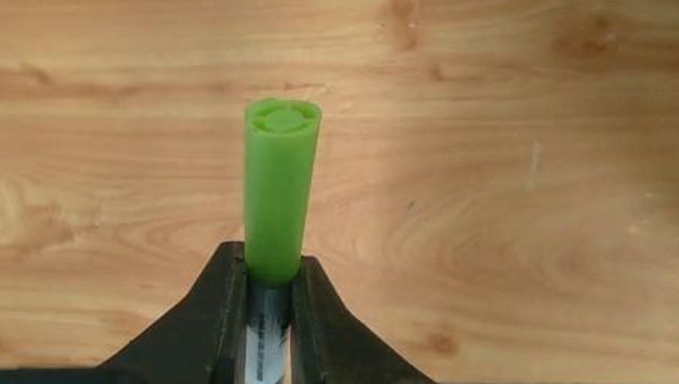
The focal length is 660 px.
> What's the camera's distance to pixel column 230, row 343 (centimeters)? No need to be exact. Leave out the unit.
9
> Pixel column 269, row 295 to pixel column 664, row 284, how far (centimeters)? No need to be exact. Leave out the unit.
27
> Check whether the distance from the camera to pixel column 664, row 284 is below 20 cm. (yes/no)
no
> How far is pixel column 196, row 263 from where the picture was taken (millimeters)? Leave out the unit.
370
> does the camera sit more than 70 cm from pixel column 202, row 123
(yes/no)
no
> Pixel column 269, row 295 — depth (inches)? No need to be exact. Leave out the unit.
5
